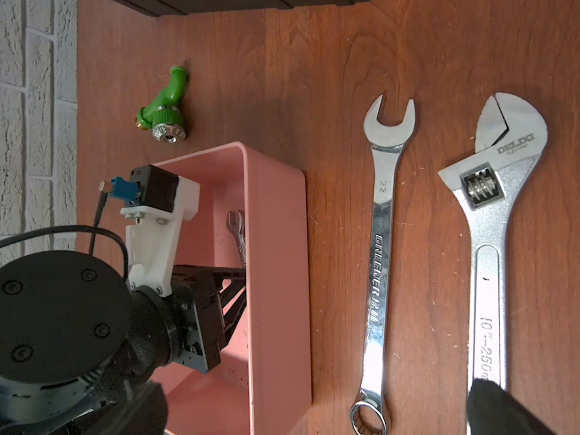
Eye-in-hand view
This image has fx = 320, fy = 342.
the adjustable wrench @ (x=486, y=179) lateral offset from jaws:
102 mm to the right
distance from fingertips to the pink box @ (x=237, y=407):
262 mm
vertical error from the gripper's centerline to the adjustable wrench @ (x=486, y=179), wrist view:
20 mm up
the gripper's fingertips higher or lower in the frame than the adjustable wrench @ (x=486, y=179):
lower
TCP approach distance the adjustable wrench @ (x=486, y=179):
131 mm
